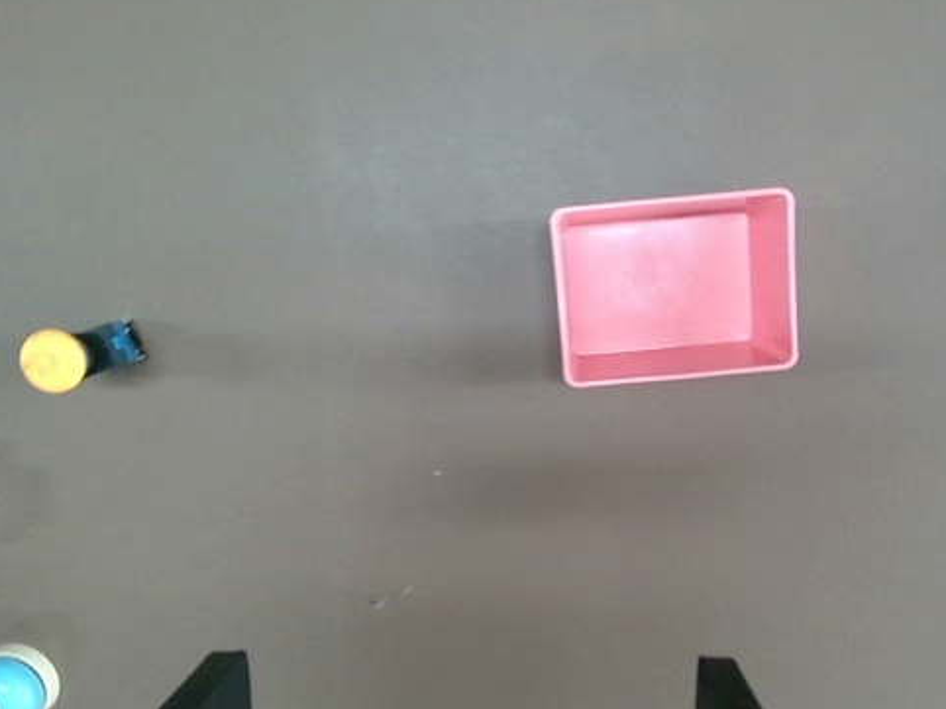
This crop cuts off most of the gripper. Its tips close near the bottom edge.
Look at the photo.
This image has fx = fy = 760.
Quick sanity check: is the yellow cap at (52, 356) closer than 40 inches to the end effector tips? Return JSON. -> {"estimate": true}
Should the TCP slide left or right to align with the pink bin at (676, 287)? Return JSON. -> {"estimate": "right"}
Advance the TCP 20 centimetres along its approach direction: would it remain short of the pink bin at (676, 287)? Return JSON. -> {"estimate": true}
